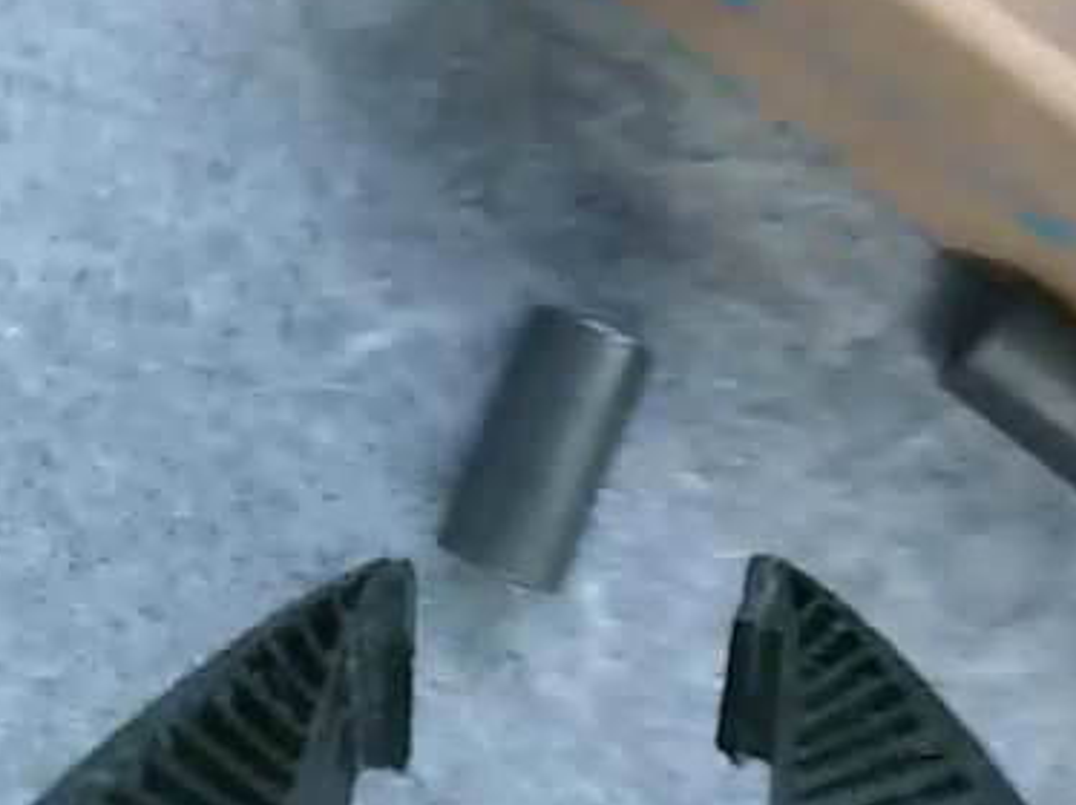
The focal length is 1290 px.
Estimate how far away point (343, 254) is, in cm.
18.1
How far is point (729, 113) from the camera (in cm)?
18.2
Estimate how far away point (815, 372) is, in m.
0.176
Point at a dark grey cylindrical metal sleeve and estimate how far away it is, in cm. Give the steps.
Position in the image: (571, 386)
Edges: (494, 570), (595, 323)
Size in the image = sqrt((595 - 494)^2 + (570 - 323)^2) = 267 px
Real size: about 3.3 cm
Depth = focal length * real size / size in the image = 1290 * 3.3 / 267 = 15.9 cm
